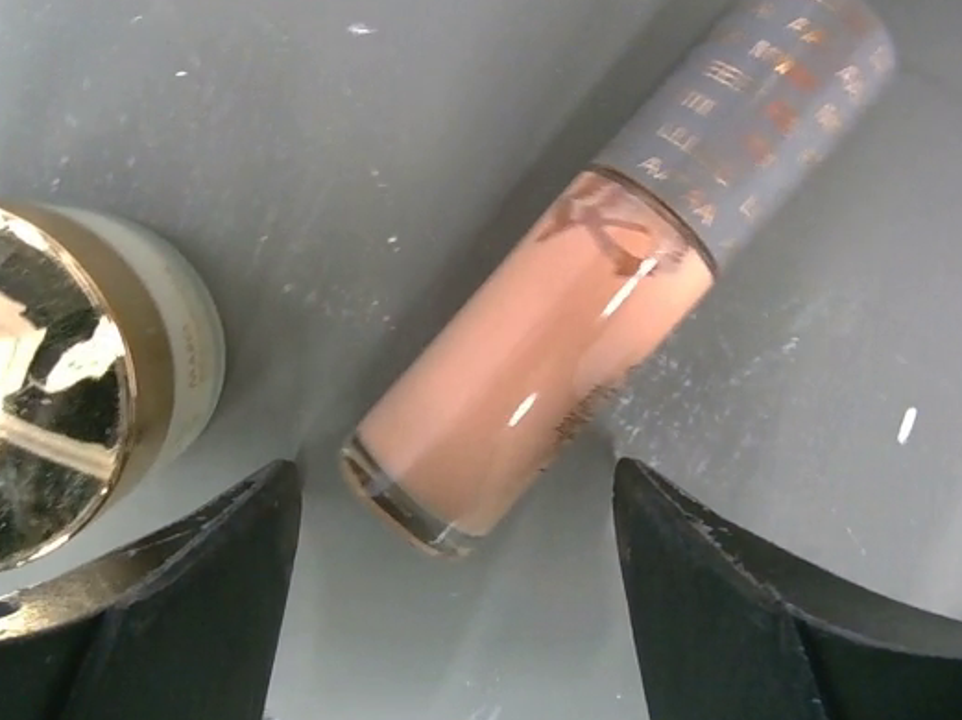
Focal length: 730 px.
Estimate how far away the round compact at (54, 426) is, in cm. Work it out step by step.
Real size ≈ 5.0 cm
Opposite edges: (54, 207), (54, 547)
Apparent size = 547 - 207 = 340 px
Distance from the camera = focal length * real size / apparent size = 730 * 5.0 / 340 = 10.7 cm
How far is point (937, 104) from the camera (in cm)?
14.8
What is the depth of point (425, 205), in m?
0.145
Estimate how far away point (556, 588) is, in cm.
16.0
